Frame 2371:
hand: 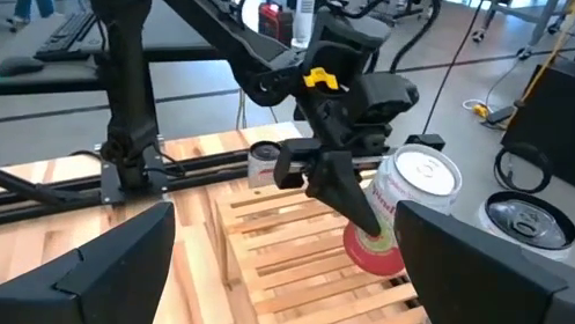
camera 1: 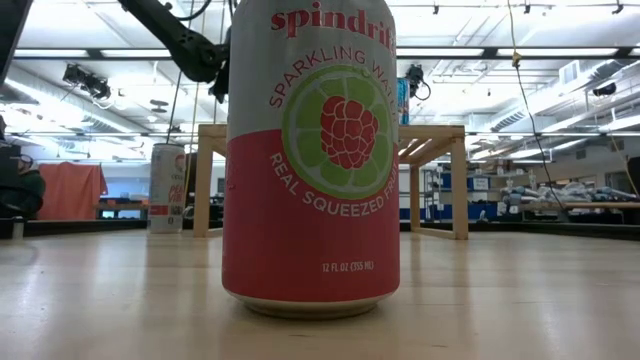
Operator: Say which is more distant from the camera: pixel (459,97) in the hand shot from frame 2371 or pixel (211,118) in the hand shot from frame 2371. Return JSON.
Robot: {"result": "pixel (459,97) in the hand shot from frame 2371"}
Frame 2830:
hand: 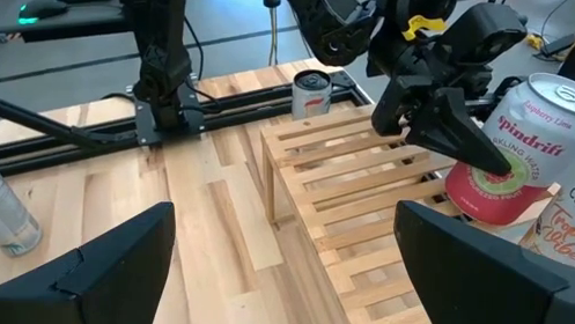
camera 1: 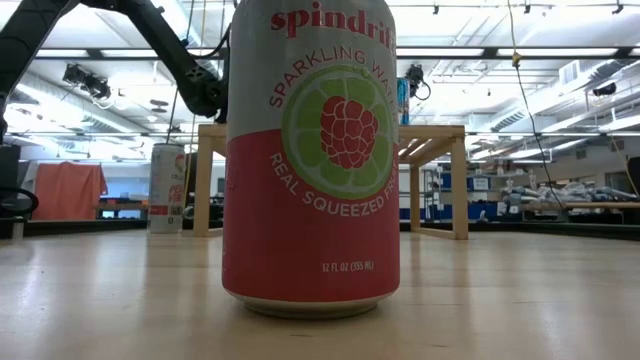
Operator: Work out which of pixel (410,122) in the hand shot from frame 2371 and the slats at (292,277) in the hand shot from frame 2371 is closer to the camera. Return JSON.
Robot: {"result": "slats at (292,277) in the hand shot from frame 2371"}
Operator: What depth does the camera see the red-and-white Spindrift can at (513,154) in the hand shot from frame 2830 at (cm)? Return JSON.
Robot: {"result_cm": 29}
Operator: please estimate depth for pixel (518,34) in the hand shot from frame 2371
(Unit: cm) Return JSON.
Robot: {"result_cm": 460}
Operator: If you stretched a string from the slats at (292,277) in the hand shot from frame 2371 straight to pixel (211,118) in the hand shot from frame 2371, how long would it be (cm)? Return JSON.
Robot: {"result_cm": 227}
